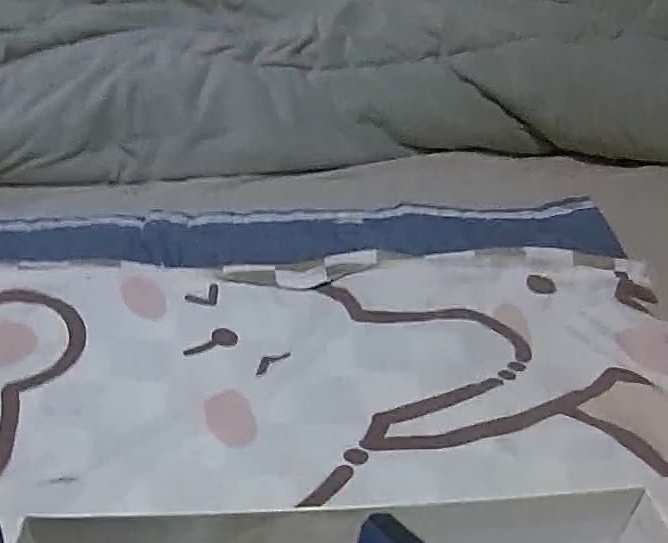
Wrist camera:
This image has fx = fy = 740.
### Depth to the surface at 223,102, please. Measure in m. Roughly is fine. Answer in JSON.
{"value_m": 0.72}

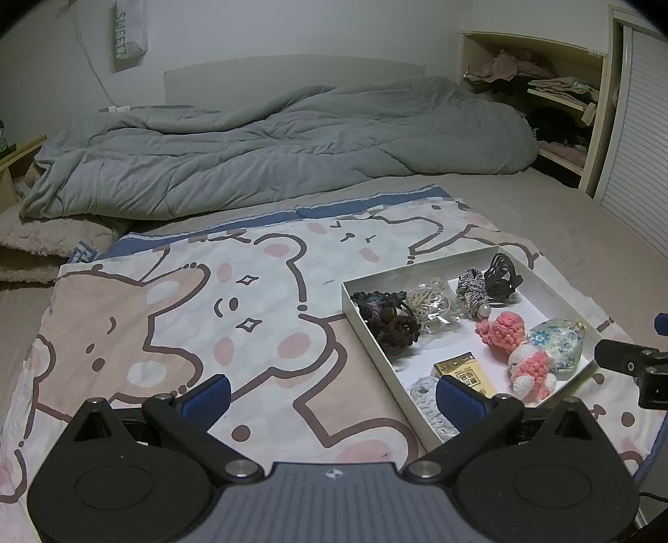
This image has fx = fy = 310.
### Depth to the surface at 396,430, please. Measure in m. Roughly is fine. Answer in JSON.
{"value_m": 0.31}

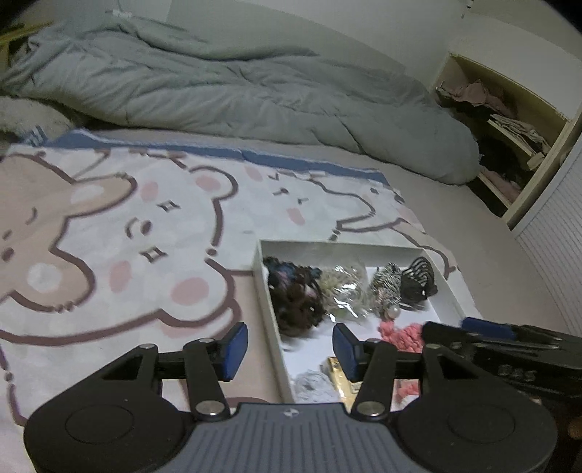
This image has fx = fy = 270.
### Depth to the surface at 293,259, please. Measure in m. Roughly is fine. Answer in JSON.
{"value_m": 0.38}

